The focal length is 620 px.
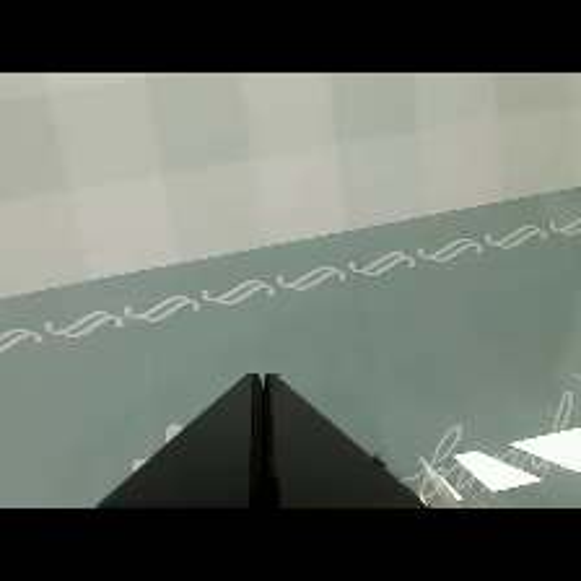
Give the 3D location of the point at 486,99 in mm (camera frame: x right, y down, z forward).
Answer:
(101, -94, 292)

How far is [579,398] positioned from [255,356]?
0.181 metres

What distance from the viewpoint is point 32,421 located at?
278 millimetres

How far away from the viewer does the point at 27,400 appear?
0.905 feet

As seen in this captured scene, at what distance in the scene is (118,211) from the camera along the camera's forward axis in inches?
10.55

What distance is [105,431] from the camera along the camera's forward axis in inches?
11.25

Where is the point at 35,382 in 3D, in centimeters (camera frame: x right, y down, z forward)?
(-10.4, 3.6, 27.5)

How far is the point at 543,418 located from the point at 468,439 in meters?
0.044

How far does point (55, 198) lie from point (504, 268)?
0.215 m

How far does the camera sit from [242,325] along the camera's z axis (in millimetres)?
289

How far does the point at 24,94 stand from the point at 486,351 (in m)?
0.245

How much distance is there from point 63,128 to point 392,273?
16.1 cm

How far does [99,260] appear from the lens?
0.888ft

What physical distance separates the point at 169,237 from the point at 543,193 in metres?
0.184

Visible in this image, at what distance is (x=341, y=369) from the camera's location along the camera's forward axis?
304 mm

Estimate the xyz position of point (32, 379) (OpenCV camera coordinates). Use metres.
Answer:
(-0.105, 0.035, 0.274)

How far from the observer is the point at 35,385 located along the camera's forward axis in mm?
275

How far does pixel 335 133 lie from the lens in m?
0.280
